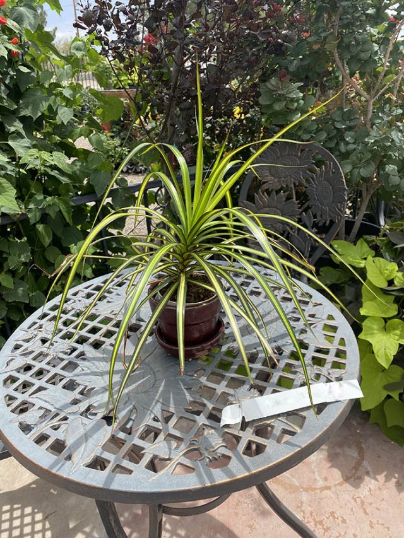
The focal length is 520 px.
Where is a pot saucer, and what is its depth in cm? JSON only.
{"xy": [194, 348], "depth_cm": 100.0}
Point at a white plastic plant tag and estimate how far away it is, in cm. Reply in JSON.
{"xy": [290, 400], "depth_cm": 91.1}
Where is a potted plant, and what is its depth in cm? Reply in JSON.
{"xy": [195, 253], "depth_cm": 96.8}
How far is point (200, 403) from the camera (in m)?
0.93
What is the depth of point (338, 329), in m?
1.10
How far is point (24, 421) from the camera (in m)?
0.90
